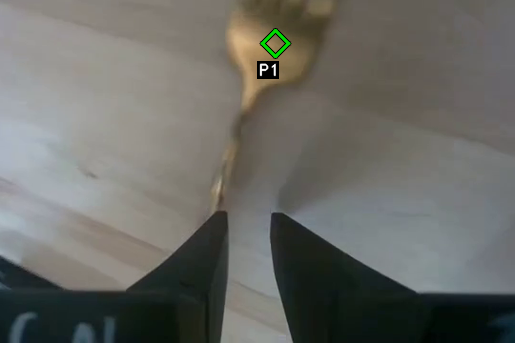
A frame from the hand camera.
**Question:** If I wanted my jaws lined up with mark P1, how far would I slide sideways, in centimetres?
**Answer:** Right 0.3 centimetres.

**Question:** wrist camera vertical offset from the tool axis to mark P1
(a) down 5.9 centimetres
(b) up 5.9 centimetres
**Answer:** (b)

